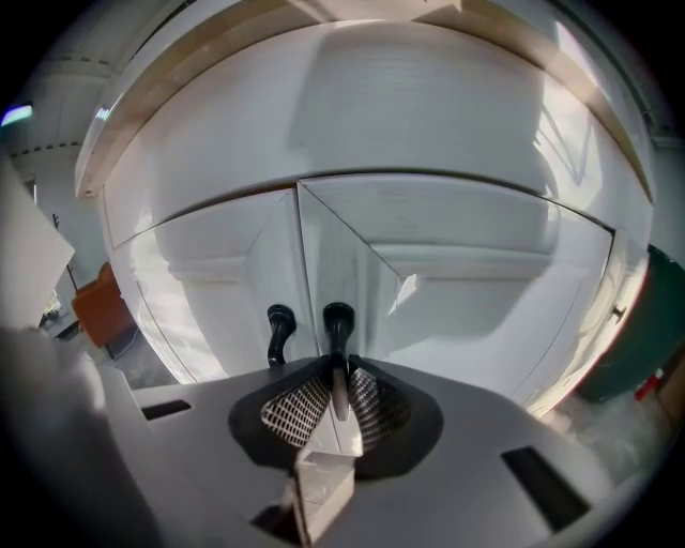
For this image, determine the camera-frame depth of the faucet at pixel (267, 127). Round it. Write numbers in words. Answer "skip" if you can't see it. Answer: skip
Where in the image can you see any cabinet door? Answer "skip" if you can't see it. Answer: (461, 289)
